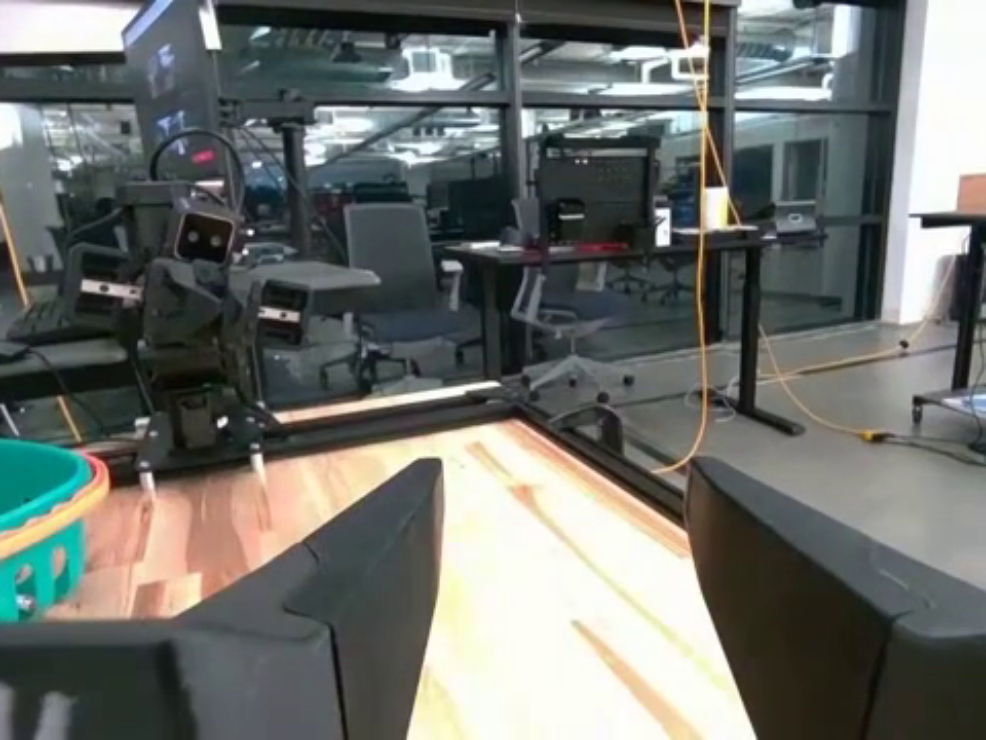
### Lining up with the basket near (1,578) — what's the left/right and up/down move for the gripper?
12.6 in to the left and 8.0 in down

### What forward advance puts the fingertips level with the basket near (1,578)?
About 9.2 in

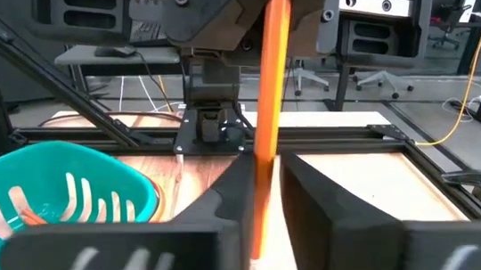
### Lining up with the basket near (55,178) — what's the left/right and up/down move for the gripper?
9.7 in to the left and 5.8 in down

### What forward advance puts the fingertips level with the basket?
About 8.3 in

